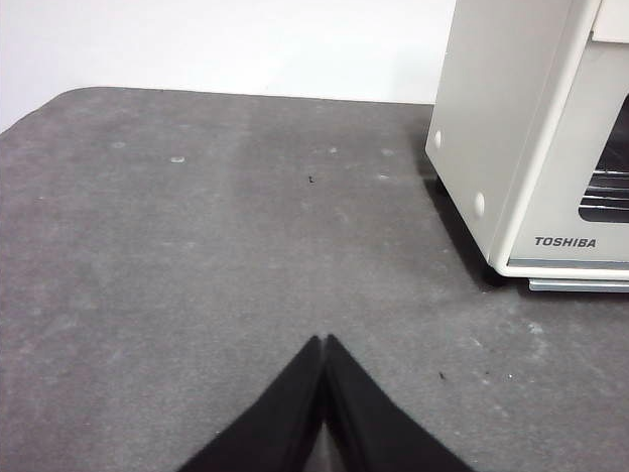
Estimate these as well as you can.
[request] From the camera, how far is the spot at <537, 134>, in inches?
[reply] About 10.0 in
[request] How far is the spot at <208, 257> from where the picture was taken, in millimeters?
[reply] About 350 mm
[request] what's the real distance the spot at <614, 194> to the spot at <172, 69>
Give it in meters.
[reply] About 0.597 m
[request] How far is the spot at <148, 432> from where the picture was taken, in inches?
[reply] About 9.0 in
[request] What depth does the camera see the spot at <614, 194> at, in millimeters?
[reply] About 278 mm
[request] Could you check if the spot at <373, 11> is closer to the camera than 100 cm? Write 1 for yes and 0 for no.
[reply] 1
